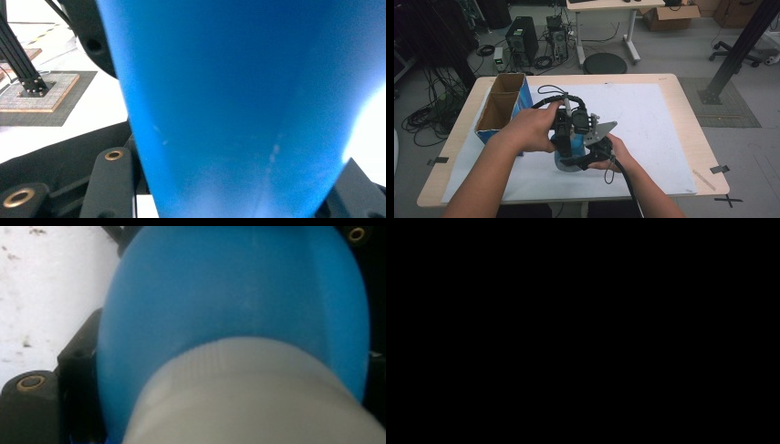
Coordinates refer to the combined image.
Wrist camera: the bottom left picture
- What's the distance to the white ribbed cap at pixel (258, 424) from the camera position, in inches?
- 2 inches
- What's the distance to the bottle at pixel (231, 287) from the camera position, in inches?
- 3 inches
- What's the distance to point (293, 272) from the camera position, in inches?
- 3 inches
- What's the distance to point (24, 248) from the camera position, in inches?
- 11 inches
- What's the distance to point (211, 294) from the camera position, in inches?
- 3 inches
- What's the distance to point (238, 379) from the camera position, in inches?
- 2 inches
